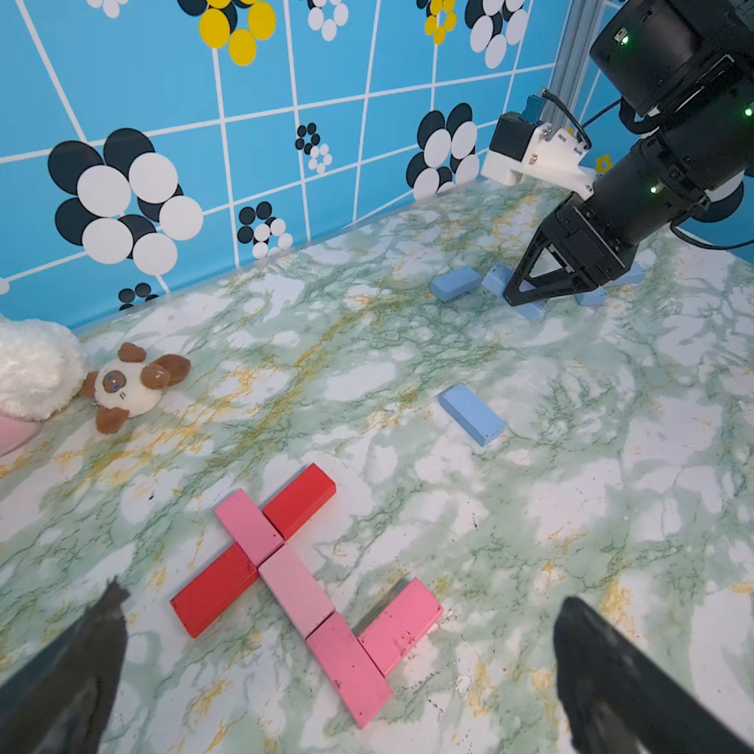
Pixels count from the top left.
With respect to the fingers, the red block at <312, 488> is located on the left.
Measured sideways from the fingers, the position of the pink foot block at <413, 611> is 0.060 metres right.
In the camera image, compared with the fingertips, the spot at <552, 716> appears lower.
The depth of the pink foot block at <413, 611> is 0.323 metres.
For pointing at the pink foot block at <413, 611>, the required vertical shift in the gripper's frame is down.
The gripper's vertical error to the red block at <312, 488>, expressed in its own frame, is 0.175 metres down.
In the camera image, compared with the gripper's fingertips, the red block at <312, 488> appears higher.
